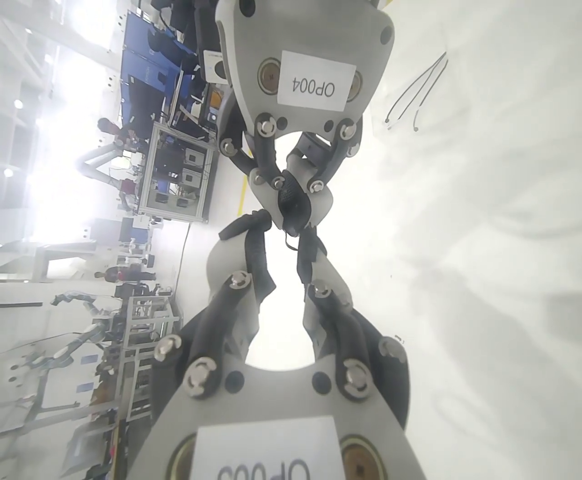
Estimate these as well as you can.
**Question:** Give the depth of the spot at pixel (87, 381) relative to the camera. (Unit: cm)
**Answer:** 352.6 centimetres

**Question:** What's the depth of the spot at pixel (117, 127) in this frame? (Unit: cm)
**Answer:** 293.4 centimetres

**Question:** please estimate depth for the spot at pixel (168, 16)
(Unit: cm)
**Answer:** 323.3 centimetres

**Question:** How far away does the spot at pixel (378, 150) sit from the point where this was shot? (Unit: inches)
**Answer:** 12.6 inches

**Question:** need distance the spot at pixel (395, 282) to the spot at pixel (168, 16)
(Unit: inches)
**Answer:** 198.5 inches

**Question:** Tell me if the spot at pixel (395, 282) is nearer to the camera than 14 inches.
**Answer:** Yes

